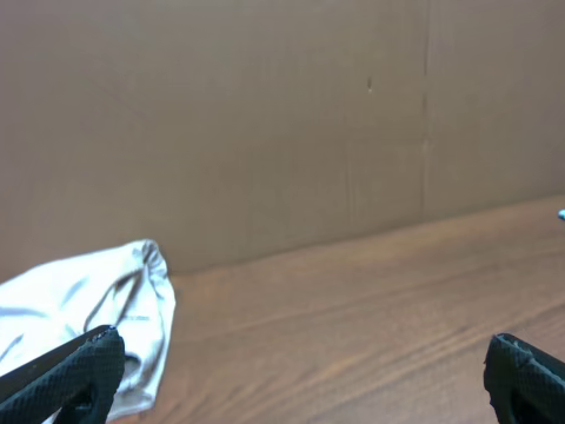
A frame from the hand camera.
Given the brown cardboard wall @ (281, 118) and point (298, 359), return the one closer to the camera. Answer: point (298, 359)
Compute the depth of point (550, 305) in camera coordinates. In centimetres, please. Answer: It's roughly 44 cm from the lens.
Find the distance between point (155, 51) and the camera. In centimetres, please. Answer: Roughly 49 cm from the viewpoint.
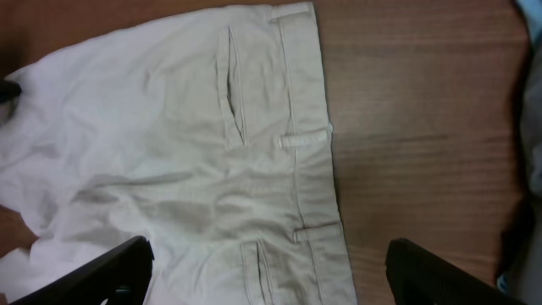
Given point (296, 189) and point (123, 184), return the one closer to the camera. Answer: point (296, 189)
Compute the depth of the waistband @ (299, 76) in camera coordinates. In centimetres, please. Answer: It's roughly 31 cm from the lens.
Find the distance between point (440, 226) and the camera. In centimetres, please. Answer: Roughly 27 cm from the viewpoint.
